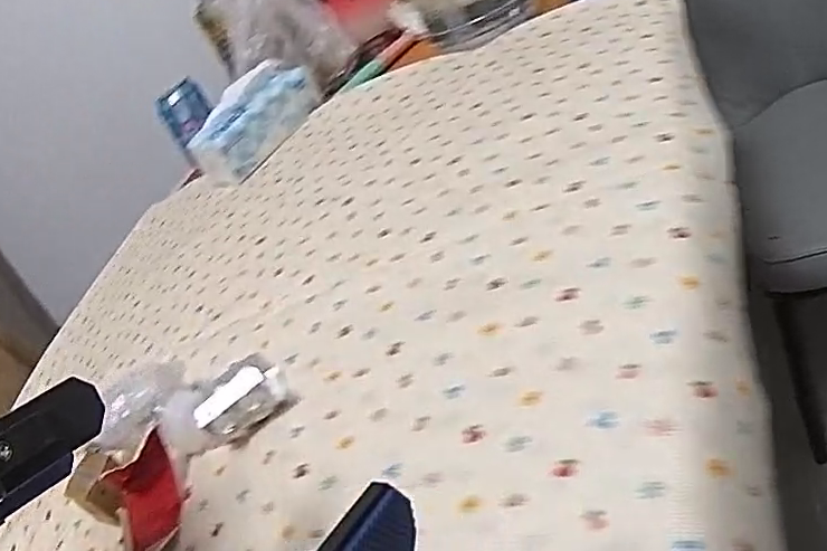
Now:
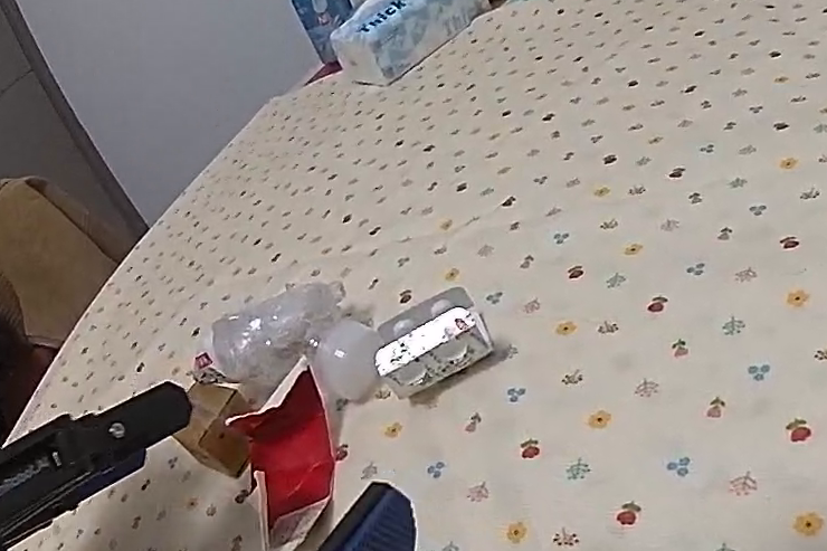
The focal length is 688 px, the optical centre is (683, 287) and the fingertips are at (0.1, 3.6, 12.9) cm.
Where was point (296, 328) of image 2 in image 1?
[149, 399]
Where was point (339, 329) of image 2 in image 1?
[176, 395]
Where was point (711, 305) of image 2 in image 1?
[430, 344]
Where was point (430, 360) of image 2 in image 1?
[234, 412]
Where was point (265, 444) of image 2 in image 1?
[134, 493]
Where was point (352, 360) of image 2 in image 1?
[186, 419]
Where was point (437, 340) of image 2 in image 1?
[238, 394]
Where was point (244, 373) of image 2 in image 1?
[116, 441]
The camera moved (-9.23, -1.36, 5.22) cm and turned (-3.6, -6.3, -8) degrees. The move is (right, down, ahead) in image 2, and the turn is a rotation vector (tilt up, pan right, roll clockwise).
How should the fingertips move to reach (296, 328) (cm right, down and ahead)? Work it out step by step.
Match in image 1: (149, 399)
Lens distortion: too large to triangulate
Estimated depth ≈ 25.6 cm
Right of the camera ≈ -16.3 cm
Down from the camera ≈ 1.7 cm
Offset = (right, down, depth) − fingertips = (-16.3, 1.7, 25.6) − (0.1, 3.6, 12.9) = (-16.4, -1.9, 12.7) cm
Would the fingertips close on that exact spot? no
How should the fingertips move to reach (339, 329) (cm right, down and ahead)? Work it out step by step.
Match in image 1: (176, 395)
Lens distortion: too large to triangulate
Estimated depth ≈ 25.9 cm
Right of the camera ≈ -14.3 cm
Down from the camera ≈ 1.7 cm
Offset = (right, down, depth) − fingertips = (-14.3, 1.7, 25.9) − (0.1, 3.6, 12.9) = (-14.4, -1.9, 13.0) cm
Would the fingertips close on that exact spot? no
